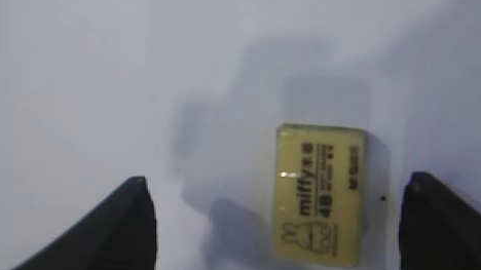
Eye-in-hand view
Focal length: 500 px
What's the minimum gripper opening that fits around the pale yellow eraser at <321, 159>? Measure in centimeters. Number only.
2.1
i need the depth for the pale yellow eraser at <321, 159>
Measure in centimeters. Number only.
11.9
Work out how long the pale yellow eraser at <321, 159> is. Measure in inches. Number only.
1.3
